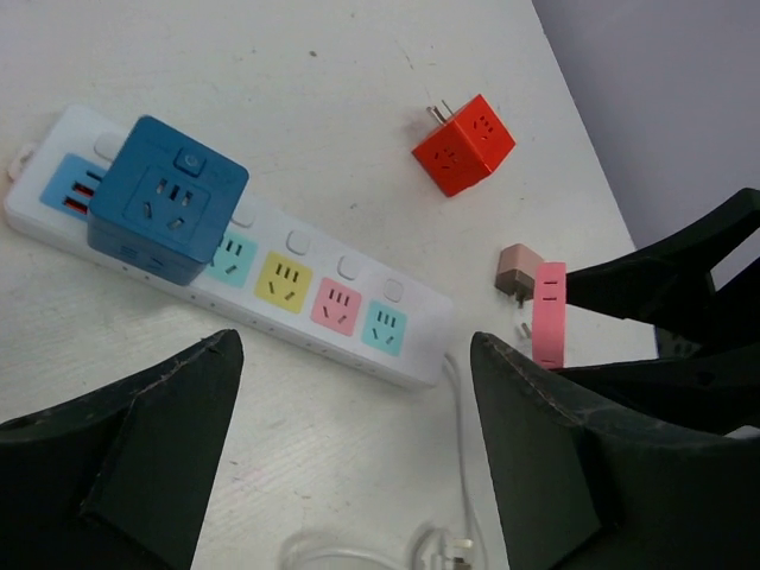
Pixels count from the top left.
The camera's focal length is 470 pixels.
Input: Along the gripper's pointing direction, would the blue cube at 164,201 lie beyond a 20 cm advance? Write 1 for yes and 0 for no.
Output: 0
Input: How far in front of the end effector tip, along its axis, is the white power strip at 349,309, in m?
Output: about 0.120 m
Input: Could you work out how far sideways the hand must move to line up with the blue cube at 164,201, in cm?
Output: 9.5 cm to the left
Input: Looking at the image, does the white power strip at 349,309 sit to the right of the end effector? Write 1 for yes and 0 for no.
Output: 0
